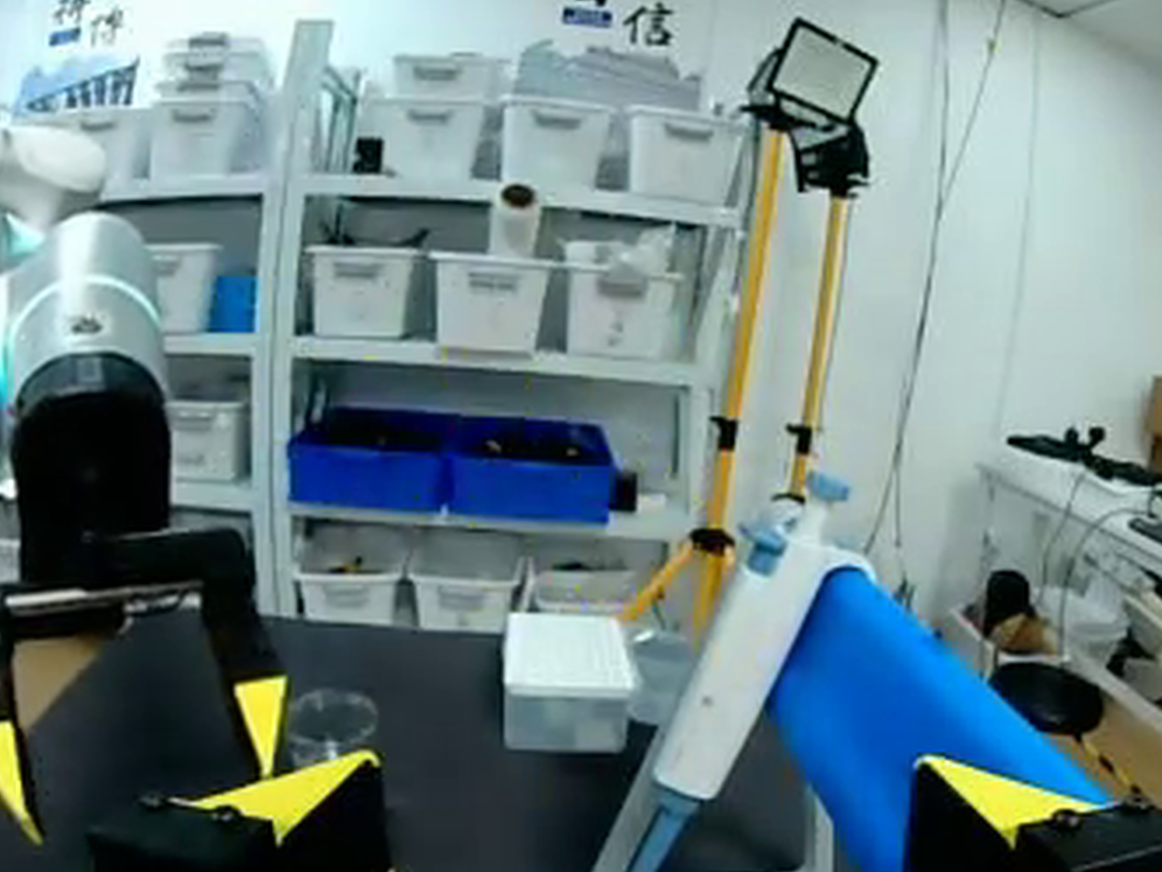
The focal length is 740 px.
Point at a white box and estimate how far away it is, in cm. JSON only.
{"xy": [572, 677], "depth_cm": 57.7}
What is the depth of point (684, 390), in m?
2.345
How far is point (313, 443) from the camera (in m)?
1.843
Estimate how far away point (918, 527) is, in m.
2.713
